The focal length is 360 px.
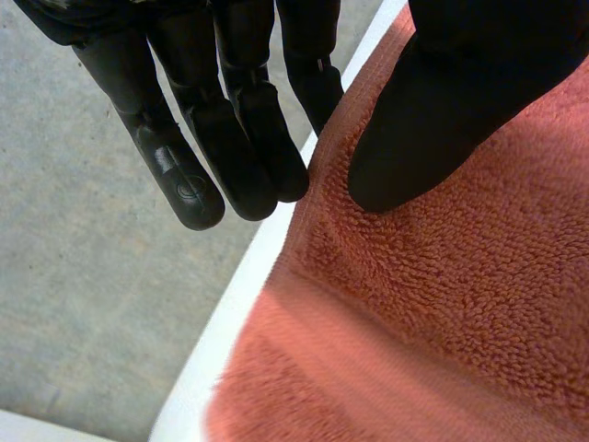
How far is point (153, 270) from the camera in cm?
51.4

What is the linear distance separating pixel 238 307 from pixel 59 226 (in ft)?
0.850

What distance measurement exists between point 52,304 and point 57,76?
296 millimetres

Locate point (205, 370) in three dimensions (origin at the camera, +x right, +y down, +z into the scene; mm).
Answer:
(-111, 182, 446)

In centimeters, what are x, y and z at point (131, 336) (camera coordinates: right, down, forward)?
(-23.3, 15.9, 50.9)

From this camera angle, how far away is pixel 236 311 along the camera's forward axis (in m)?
0.456

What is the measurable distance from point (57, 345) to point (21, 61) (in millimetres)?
367

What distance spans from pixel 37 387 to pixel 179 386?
180mm

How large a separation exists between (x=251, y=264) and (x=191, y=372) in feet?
0.545

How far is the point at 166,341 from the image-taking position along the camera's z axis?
526mm

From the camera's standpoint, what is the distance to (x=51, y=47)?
456mm

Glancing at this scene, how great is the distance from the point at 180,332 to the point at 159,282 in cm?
8.3

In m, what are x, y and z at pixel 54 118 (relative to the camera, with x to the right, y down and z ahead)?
(-0.310, -0.136, 0.461)

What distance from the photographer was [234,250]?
553mm

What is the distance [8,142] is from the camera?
1.461 ft

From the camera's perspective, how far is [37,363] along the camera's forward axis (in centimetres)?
47.0

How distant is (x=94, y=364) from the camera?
49.4 centimetres

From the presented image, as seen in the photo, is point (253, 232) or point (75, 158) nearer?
point (75, 158)

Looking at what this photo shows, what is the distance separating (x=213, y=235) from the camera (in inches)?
21.30
